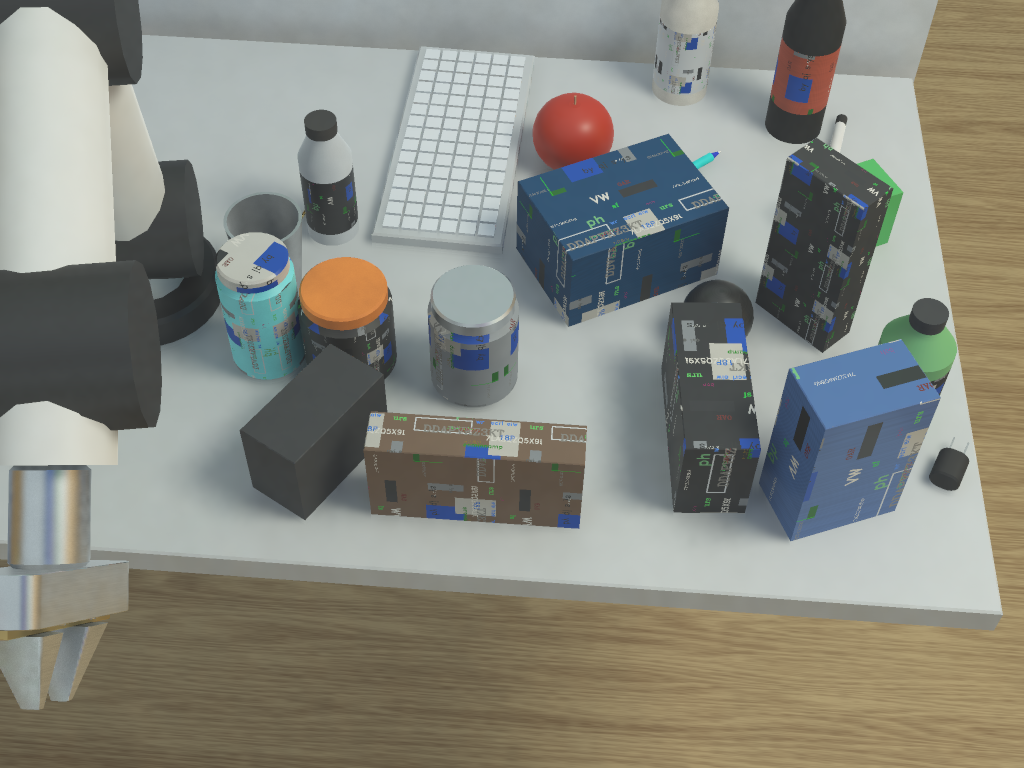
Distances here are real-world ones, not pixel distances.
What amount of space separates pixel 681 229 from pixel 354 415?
0.354 meters

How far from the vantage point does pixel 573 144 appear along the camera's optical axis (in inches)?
54.24

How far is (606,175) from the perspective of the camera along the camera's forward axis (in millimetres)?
1299

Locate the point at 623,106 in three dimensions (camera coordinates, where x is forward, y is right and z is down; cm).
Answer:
(150.3, 12.2, -30.3)

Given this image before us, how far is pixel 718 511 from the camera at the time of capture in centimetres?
116.7

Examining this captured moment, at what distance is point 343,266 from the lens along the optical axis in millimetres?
1209

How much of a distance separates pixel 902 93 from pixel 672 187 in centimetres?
39.0

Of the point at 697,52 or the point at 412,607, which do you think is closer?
the point at 697,52

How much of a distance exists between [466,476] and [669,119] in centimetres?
56.3

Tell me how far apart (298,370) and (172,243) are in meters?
0.161

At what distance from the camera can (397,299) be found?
1.320m

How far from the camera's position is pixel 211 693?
2.017m

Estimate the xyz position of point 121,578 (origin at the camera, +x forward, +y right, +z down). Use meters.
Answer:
(0.878, -0.249, 0.124)

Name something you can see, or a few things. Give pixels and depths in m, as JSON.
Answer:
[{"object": "charger", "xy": [949, 468], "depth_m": 1.175}]

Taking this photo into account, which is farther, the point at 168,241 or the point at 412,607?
the point at 412,607

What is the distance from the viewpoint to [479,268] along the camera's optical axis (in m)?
1.192

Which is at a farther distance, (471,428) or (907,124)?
(907,124)

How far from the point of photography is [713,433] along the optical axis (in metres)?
1.107
